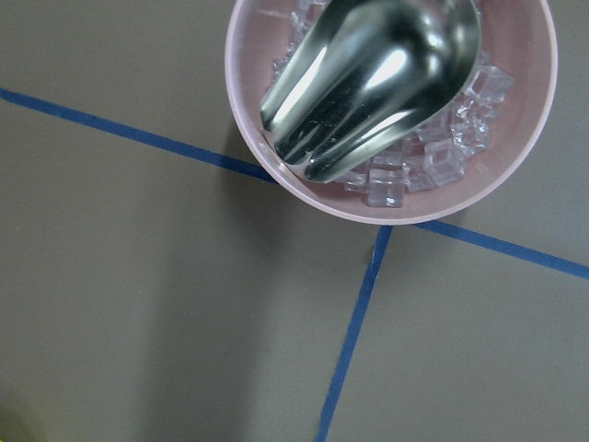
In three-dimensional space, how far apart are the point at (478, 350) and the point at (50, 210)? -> 0.376 m
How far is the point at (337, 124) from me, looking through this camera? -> 0.286 m
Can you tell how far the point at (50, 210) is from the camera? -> 0.359 m
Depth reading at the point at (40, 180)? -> 0.359 m
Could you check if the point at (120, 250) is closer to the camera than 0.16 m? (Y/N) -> N
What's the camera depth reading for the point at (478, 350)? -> 0.351 m
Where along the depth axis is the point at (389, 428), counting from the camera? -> 0.352 m
